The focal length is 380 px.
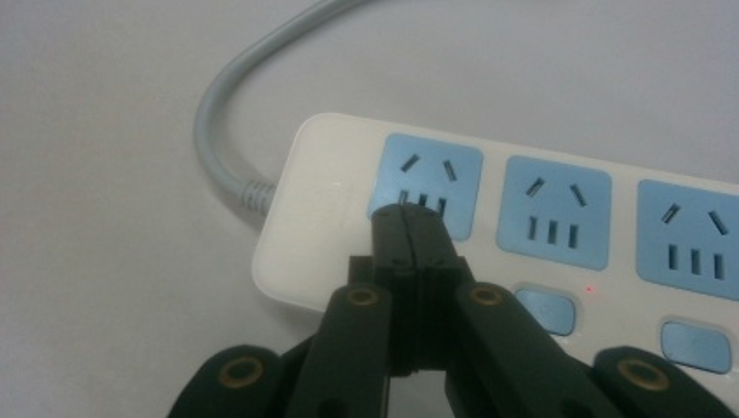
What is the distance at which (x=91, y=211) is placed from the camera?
165 millimetres

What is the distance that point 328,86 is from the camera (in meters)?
0.180

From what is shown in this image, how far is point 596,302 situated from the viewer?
0.366 feet

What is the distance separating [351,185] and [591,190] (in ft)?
0.259

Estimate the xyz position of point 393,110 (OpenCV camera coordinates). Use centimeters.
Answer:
(1.1, -4.5, 17.4)

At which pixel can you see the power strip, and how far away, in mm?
[523, 227], 120 mm

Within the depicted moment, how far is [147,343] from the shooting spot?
145 millimetres

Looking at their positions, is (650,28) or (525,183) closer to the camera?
(525,183)

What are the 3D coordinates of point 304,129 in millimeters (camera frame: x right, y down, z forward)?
(-24, -29, 139)

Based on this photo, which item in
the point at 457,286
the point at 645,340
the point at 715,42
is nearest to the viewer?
the point at 457,286

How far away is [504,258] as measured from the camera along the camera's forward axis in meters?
0.118

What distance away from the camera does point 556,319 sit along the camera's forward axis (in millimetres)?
111

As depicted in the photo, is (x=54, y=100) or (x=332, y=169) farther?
(x=54, y=100)

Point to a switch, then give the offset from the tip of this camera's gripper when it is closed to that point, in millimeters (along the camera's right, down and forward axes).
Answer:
[546, 310], offset (44, 24, 0)

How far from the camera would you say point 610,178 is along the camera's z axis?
12.4cm

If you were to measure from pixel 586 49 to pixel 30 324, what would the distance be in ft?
0.883

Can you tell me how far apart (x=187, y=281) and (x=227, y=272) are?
1.7 centimetres

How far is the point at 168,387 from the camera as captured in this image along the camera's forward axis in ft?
0.457

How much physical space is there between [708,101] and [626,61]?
3.8 cm
